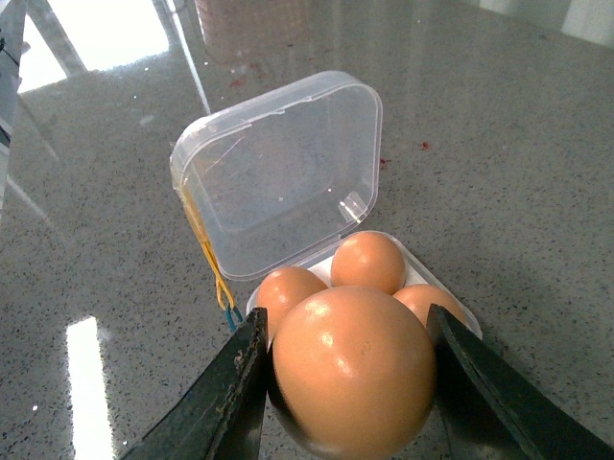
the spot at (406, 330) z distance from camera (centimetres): 9
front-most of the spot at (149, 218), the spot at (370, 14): spot at (149, 218)
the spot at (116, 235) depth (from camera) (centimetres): 32
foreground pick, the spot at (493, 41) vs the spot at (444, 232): spot at (444, 232)
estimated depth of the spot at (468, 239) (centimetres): 28
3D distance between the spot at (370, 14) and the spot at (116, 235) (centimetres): 54
